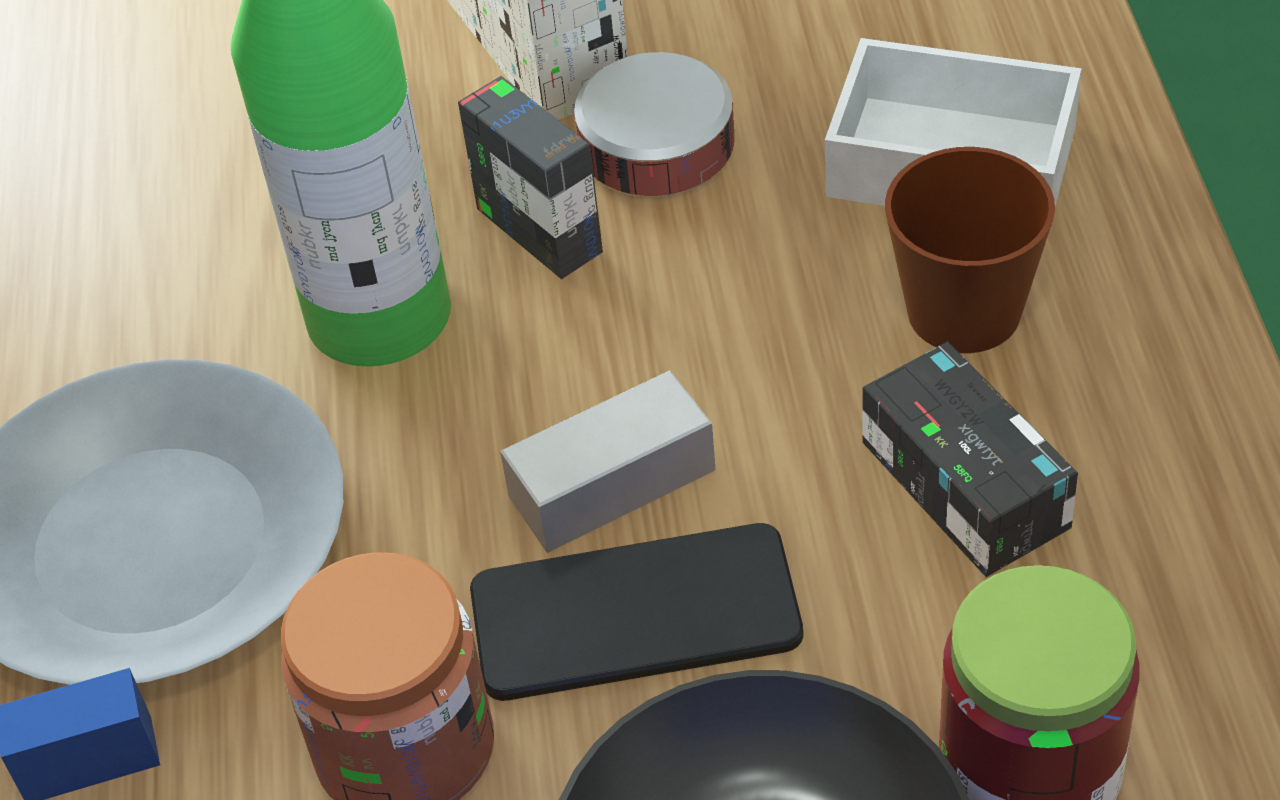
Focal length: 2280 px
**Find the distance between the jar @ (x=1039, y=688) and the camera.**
about 89.0 cm

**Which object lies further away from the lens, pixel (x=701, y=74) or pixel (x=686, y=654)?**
pixel (x=701, y=74)

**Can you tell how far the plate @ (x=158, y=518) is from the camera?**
about 110.0 cm

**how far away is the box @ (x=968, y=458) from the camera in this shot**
about 103.8 cm

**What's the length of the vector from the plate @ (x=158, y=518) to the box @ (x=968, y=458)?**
about 38.8 cm

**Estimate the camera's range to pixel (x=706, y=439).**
about 107.7 cm

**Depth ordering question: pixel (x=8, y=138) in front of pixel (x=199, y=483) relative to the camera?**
nope

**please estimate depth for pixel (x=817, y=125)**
about 125.1 cm

